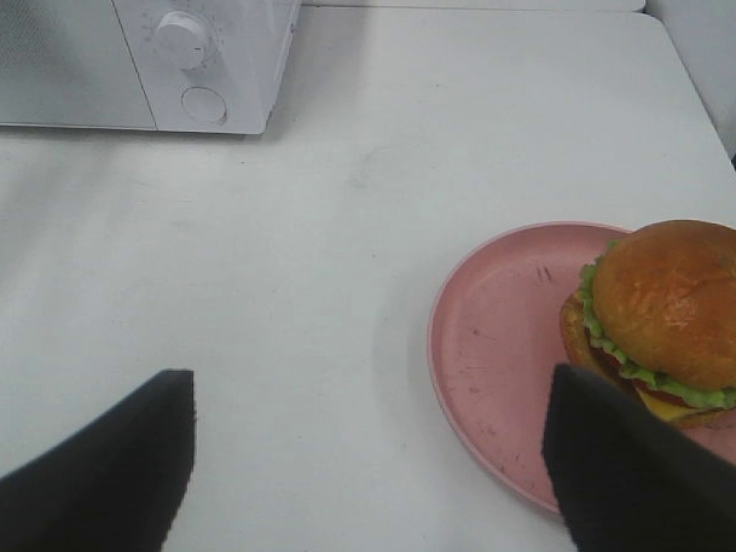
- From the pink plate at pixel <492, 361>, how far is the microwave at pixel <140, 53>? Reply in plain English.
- A straight line from the pink plate at pixel <492, 361> to the microwave at pixel <140, 53> would be 0.342 meters long.
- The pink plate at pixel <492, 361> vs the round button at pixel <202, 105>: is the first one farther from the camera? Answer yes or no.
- no
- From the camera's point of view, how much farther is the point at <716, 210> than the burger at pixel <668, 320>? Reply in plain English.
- The distance from the camera to the point at <716, 210> exceeds that to the burger at pixel <668, 320> by 0.174 meters.
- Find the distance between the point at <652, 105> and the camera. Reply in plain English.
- From the lens, the point at <652, 105> is about 0.565 meters away.
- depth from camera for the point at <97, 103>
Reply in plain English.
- The range from the camera to the point at <97, 103> is 0.497 meters.
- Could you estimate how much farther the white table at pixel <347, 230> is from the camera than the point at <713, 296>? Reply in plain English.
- Measured from the camera, the white table at pixel <347, 230> sits behind the point at <713, 296> by 0.169 meters.
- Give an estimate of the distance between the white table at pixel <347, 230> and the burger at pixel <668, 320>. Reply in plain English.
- Taking depth into account, the white table at pixel <347, 230> and the burger at pixel <668, 320> are 0.242 meters apart.
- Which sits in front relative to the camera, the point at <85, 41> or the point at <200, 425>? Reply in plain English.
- Between the point at <85, 41> and the point at <200, 425>, the one that comes first in depth is the point at <200, 425>.
